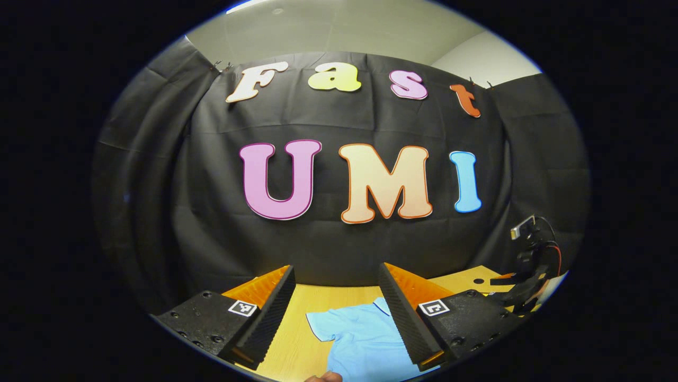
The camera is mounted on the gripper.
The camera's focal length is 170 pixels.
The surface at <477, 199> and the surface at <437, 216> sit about 9 in from each other.
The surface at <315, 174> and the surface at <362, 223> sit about 9 in from each other.
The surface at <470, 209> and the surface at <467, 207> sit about 1 in from each other.
